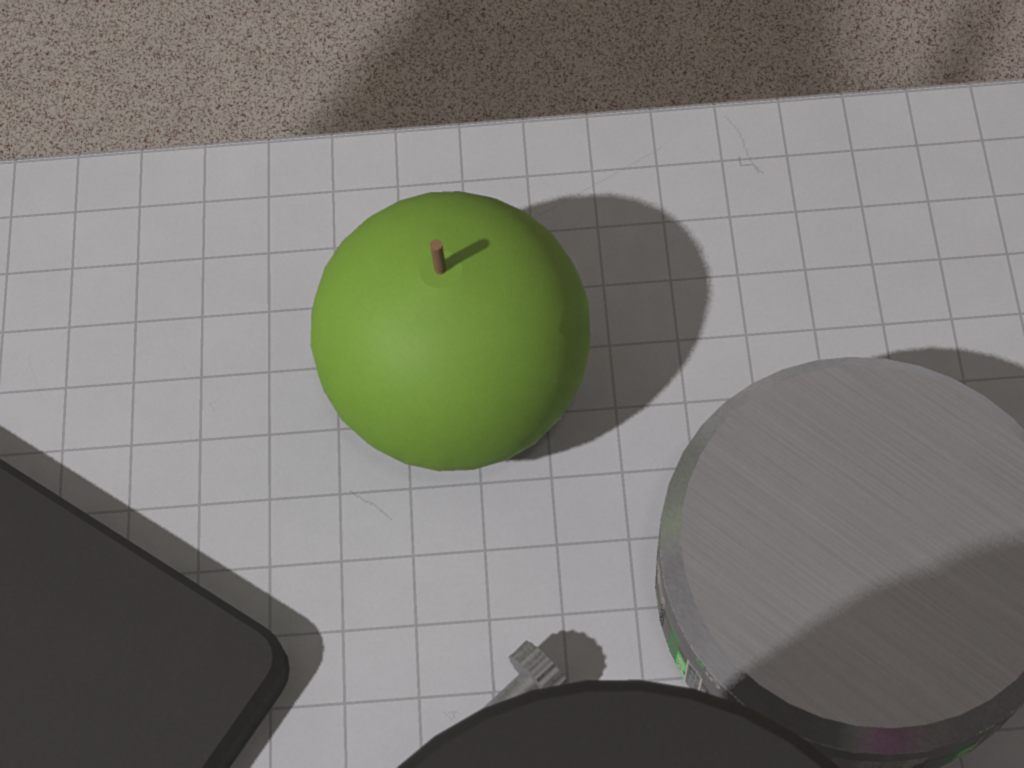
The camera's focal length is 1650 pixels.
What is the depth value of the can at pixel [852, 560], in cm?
33.1 cm.
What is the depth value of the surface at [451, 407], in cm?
33.8 cm.
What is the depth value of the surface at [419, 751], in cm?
20.9 cm.
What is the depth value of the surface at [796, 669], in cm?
32.2 cm.
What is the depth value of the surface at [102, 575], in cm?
36.1 cm.
